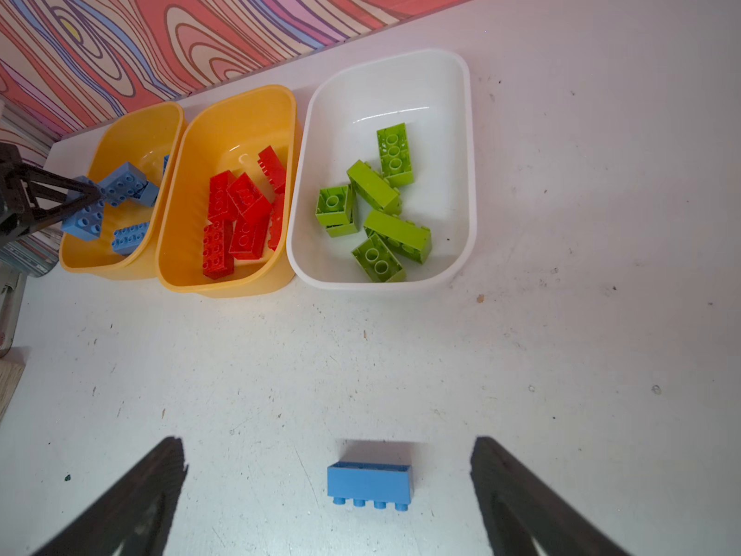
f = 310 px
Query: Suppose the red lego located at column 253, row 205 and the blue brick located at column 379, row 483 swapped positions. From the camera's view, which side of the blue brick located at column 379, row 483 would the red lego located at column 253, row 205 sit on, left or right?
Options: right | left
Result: right
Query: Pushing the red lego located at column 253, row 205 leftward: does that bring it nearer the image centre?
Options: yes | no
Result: no
